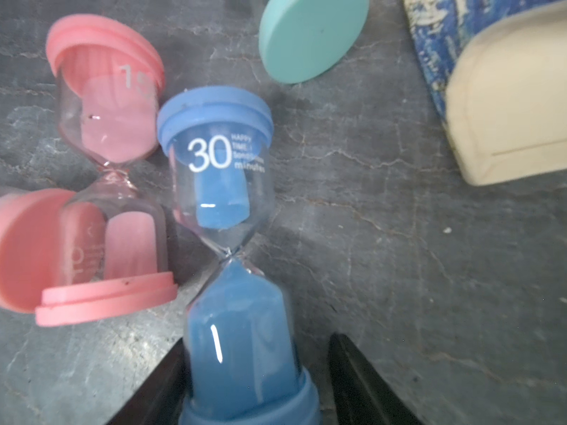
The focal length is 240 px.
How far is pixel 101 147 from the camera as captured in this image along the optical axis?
89mm

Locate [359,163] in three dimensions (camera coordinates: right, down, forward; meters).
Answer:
(0.034, -0.021, 0.112)

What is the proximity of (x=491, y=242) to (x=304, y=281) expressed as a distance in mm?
78

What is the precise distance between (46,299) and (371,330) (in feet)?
0.376

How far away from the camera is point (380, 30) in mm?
123

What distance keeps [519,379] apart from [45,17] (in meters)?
0.287

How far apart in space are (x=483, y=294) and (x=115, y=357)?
0.517 feet

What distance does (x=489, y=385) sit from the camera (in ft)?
0.321

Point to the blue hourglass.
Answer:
(236, 290)

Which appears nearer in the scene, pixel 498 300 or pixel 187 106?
pixel 187 106

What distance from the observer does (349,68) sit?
4.71 inches

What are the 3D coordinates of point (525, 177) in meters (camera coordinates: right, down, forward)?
(0.101, -0.014, 0.110)

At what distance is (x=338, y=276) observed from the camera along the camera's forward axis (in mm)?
104

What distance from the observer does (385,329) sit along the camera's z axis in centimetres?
10.1

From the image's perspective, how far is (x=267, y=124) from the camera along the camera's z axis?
0.085 meters

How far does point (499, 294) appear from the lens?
0.337 ft

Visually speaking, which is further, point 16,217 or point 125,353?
point 125,353
